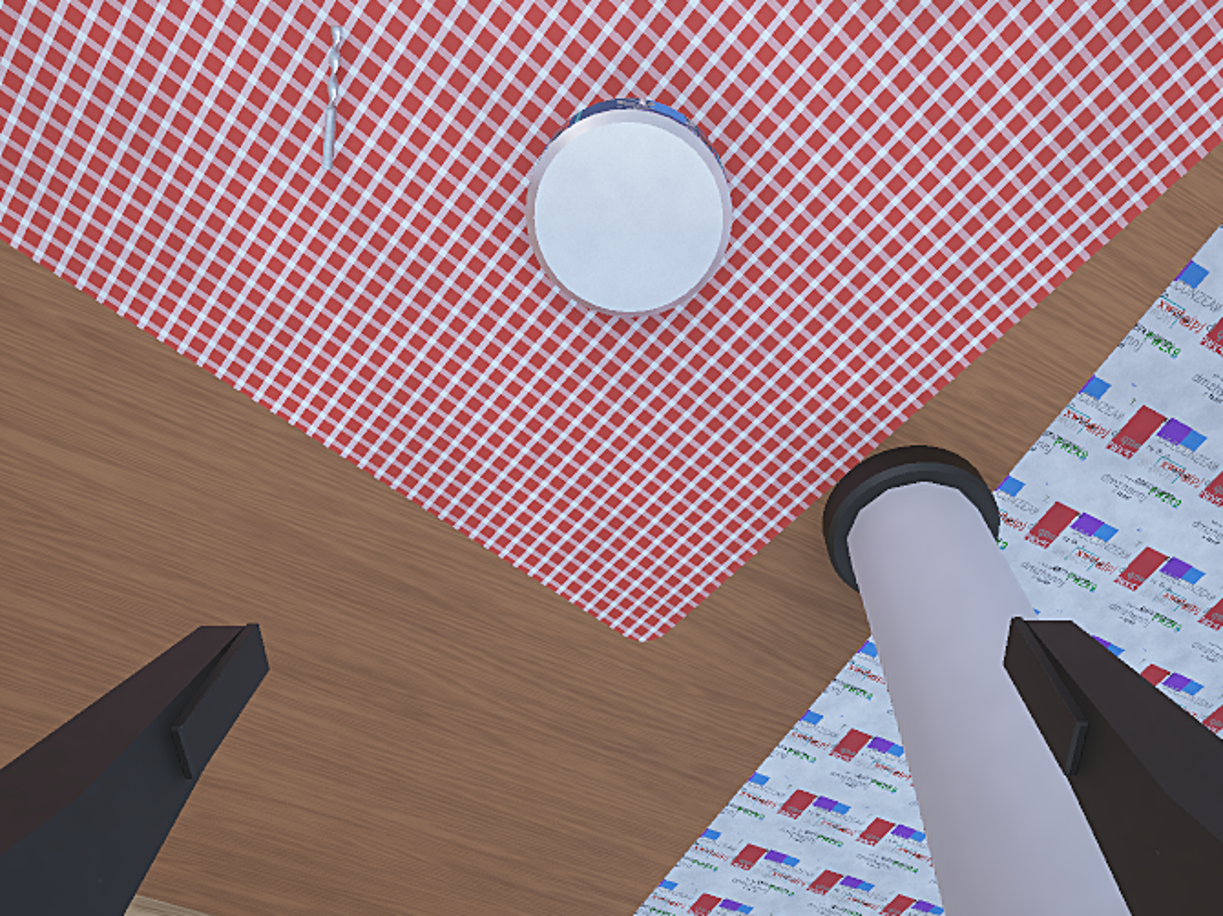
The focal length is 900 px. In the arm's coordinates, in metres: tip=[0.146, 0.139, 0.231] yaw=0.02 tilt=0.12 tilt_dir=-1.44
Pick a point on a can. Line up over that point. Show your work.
Can: at (628, 208)
Where the gripper would land: (646, 168)
Error right in the image ≈ -0.007 m
Error up in the image ≈ -0.016 m
Image right, in the arm's axes = (cos(yaw), sin(yaw)) = (cos(0.02), sin(0.02)) = (1.000, 0.020)
Image up, in the arm's axes = (-sin(yaw), cos(yaw)) = (-0.020, 1.000)
Move = error right * image right + error up * image up = -0.007 * (1.000, 0.020) + (-0.016) * (-0.020, 1.000) = (-0.007, -0.016) m
Target = tip + move = (0.146, 0.139) + (-0.007, -0.016) = (0.139, 0.123) m
Distance to move = sqrt((-0.007)^2 + (-0.016)^2) = 0.017 m
Lined up before the move (within 0.02 m)? 0.017 < 0.02, so yes
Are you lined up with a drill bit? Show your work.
Drill bit: at (331, 106)
Where the gripper would land: (646, 168)
Error right in the image ≈ -0.131 m
Error up in the image ≈ 0.021 m
Image right, in the arm's axes = (cos(yaw), sin(yaw)) = (cos(0.02), sin(0.02)) = (1.000, 0.020)
Image up, in the arm's axes = (-sin(yaw), cos(yaw)) = (-0.020, 1.000)
Move = error right * image right + error up * image up = -0.131 * (1.000, 0.020) + 0.021 * (-0.020, 1.000) = (-0.131, 0.018) m
Target = tip + move = (0.146, 0.139) + (-0.131, 0.018) = (0.015, 0.157) m
Distance to move = sqrt((-0.131)^2 + 0.018^2) = 0.132 m
Lined up (within 0.02 m)? 0.132 >= 0.02, so no
